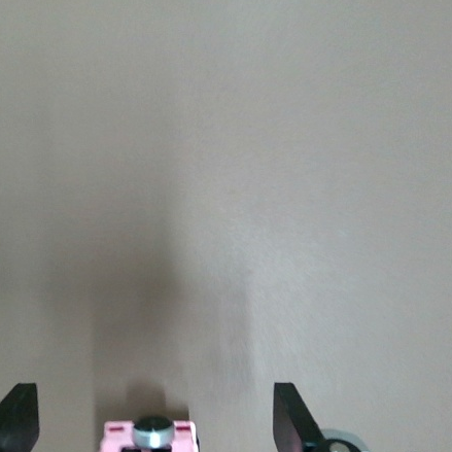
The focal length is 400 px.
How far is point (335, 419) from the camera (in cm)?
20.8
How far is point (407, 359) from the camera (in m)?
0.21
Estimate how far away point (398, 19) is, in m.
0.21
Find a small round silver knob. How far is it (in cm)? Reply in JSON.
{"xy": [153, 433], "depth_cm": 18.6}
